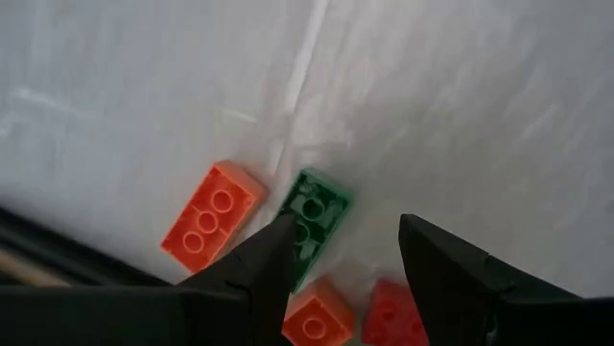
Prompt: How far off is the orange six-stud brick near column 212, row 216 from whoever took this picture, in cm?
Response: 18.1 centimetres

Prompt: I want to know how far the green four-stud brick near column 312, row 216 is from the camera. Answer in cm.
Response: 16.8 centimetres

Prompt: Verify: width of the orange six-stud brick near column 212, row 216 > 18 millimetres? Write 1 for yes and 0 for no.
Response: 1

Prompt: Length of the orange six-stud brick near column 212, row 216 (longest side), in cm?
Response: 6.9 centimetres

